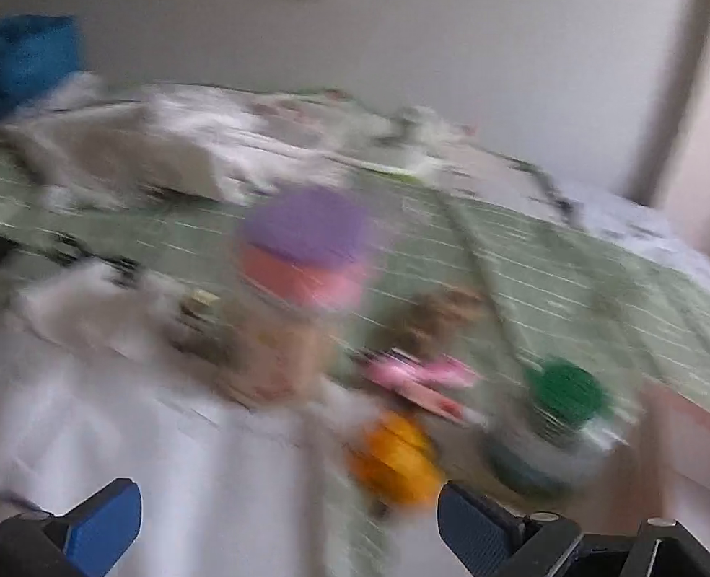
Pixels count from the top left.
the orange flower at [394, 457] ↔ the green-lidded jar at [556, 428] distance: 106mm.
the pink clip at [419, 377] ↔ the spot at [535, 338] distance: 189mm.
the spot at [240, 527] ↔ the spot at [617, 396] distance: 394mm.
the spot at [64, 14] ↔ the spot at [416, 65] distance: 1074mm.
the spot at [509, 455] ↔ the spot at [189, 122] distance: 485mm.
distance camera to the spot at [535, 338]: 539mm.
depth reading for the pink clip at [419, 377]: 413mm.
